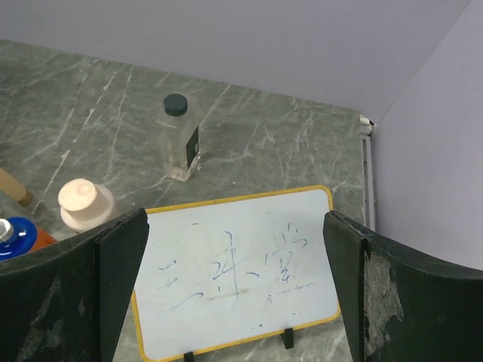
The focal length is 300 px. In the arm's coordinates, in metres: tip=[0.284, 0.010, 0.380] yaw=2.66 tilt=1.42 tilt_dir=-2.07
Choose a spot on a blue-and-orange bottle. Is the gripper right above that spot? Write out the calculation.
Blue-and-orange bottle: at (20, 237)
Where the gripper would land: (223, 302)
Error right in the picture ≈ -0.252 m
Error up in the picture ≈ 0.059 m
Picture right, in the arm's axes = (cos(yaw), sin(yaw)) = (cos(2.66), sin(2.66)) = (-0.886, 0.463)
Picture up, in the arm's axes = (-sin(yaw), cos(yaw)) = (-0.463, -0.886)
Move = error right × picture right + error up × picture up = -0.252 × (-0.886, 0.463) + 0.059 × (-0.463, -0.886) = (0.196, -0.169) m
Goal = tip + move = (0.284, 0.010) + (0.196, -0.169) = (0.480, -0.159) m
Length of the move = √(0.196² + (-0.169)²) = 0.259 m
Lined up (within 0.02 m)? 0.259 ≥ 0.02, so no
